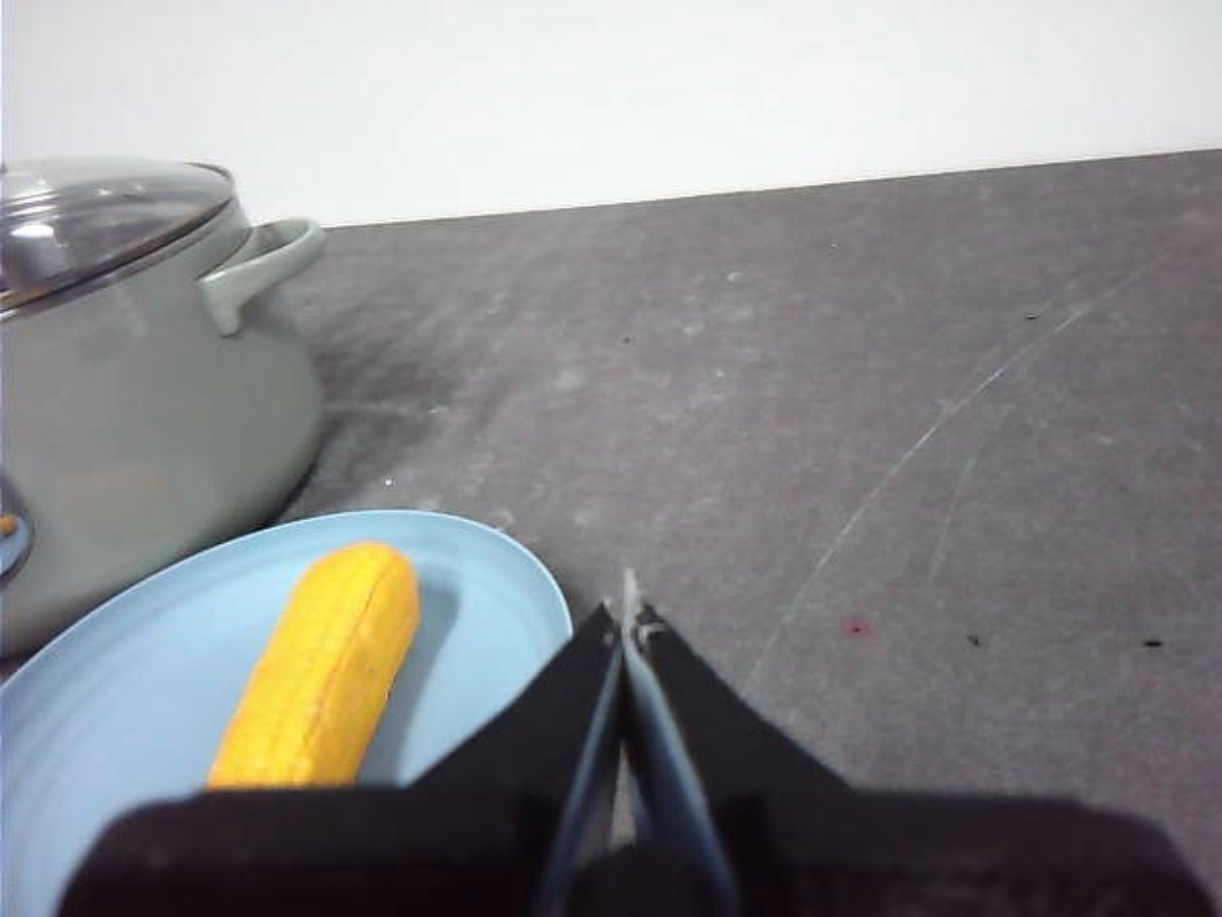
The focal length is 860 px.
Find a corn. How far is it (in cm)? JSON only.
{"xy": [325, 660], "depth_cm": 26.2}
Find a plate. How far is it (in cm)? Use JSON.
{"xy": [115, 707], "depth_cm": 30.6}
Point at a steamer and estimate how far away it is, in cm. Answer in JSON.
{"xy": [134, 411], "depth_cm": 31.6}
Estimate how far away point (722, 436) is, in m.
0.409
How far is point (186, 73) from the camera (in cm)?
76.9
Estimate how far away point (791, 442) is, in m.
0.394
